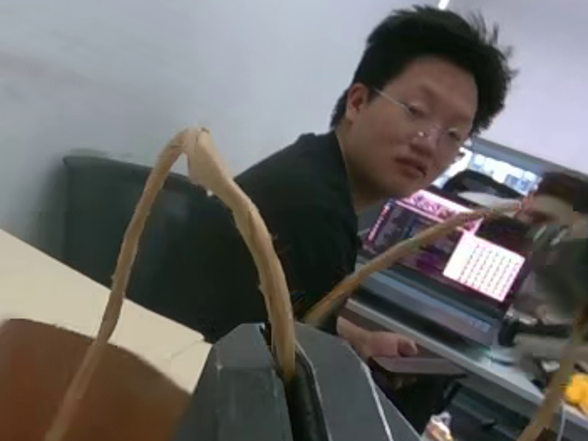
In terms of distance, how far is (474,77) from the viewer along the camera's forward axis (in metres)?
1.028

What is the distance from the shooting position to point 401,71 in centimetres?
102.8

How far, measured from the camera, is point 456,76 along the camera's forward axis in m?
1.018

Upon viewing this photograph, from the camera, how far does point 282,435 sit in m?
0.065

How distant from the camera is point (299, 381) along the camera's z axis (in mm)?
78

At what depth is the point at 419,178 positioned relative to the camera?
3.404 feet

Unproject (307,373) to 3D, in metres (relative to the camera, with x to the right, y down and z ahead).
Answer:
(0.002, 0.018, 0.077)

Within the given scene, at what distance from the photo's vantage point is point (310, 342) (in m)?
0.084

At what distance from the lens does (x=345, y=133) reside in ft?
3.450

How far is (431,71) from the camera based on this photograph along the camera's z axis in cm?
101.7

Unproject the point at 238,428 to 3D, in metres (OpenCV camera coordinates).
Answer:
(-0.005, 0.021, 0.064)

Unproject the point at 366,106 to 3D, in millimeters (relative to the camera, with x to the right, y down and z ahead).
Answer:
(103, -168, 1041)
